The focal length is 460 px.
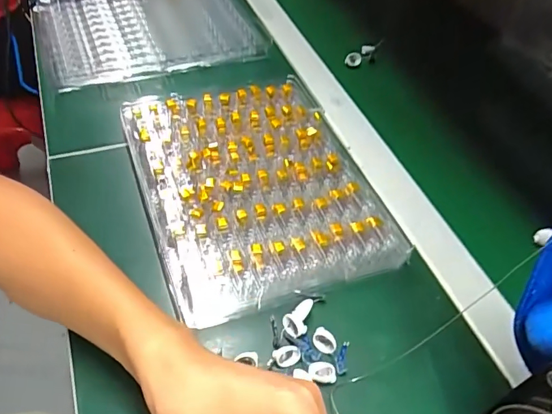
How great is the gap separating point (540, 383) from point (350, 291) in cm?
16.0

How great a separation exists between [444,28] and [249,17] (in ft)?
1.187

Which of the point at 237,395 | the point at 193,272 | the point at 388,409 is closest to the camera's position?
the point at 237,395

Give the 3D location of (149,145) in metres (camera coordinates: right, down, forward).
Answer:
(-0.123, -0.058, 0.440)

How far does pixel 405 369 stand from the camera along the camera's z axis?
0.321 meters

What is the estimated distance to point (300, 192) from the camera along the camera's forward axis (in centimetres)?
41.4

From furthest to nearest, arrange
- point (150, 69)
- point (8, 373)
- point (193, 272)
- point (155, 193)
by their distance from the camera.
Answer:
point (8, 373) > point (150, 69) > point (155, 193) > point (193, 272)

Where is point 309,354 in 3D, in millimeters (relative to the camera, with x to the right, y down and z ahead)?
(23, 107, 321)

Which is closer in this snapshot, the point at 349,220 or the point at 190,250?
the point at 190,250

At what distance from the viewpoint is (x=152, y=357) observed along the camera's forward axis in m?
0.248

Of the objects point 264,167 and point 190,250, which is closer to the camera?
point 190,250

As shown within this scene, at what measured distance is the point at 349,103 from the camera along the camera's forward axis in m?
0.559

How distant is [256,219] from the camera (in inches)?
15.23

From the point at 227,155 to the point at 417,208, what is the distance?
0.633 feet

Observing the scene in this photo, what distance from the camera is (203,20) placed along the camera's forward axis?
26.51 inches

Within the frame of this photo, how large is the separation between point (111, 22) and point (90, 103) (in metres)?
0.133

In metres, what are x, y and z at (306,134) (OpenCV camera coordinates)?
(0.028, -0.069, 0.458)

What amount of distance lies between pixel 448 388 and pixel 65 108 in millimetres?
513

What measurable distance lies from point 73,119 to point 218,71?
19.0 cm

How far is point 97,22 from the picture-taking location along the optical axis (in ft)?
2.003

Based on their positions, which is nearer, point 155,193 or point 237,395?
point 237,395

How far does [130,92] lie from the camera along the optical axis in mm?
542

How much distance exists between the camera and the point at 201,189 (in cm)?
39.8
